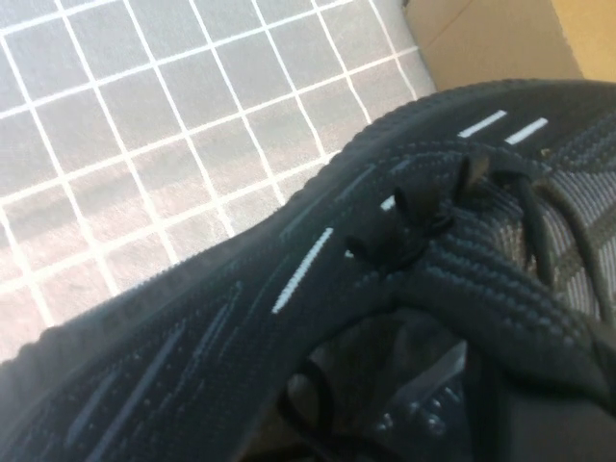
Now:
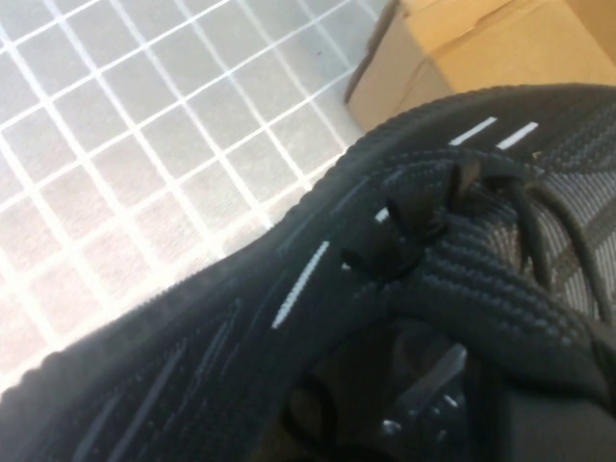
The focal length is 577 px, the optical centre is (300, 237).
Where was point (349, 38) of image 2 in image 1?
out of view
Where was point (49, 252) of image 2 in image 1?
[70, 83]
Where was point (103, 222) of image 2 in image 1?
[132, 67]
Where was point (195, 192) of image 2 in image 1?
[234, 60]
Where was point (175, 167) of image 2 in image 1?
[218, 30]
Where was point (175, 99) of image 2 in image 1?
out of view
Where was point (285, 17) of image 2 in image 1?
out of view
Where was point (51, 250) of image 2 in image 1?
[72, 82]
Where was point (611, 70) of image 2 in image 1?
out of view
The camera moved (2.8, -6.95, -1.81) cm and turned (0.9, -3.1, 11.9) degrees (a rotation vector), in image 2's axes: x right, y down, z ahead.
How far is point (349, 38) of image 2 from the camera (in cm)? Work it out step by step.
Same point in image 1: out of view, so can't triangulate
Estimated depth ≈ 43.9 cm
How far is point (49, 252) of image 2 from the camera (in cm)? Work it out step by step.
Same point in image 1: (70, 83)
Lens distortion: small
Corrected for the turn = (70, 83) rotated by (-0.9, 3.1, -11.9) degrees = (81, 142)
Shift in y = 142 - 252 = -110 px
Pixels from centre = 142 - 237 = -95 px
Depth = (focal length * move down - pixels from centre * move ahead) / shift = (577 * (-6.95) - (-95) * (-1.81)) / (-110) = (-4010.15 - 171.95) / (-110) = -4182.1 / (-110) = 38.0 cm
